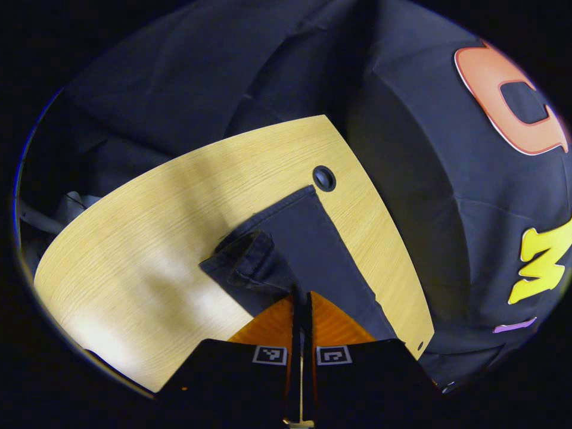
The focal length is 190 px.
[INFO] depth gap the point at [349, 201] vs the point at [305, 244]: 88 mm
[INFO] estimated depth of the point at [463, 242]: 285 mm
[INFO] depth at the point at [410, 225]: 392 mm
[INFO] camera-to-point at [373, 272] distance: 346 mm
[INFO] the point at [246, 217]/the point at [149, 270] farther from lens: The point at [246, 217]
